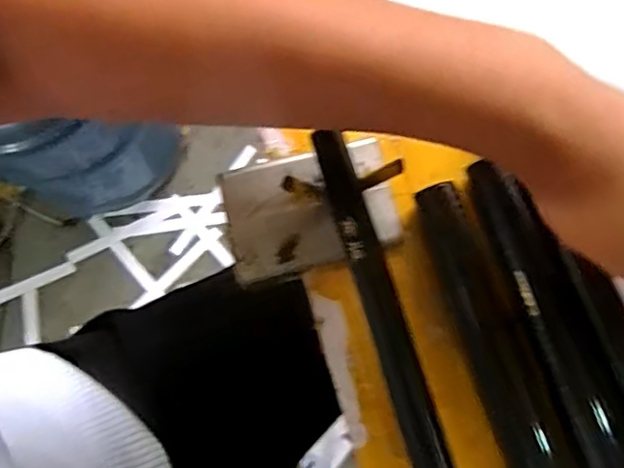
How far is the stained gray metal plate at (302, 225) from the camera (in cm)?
29.2
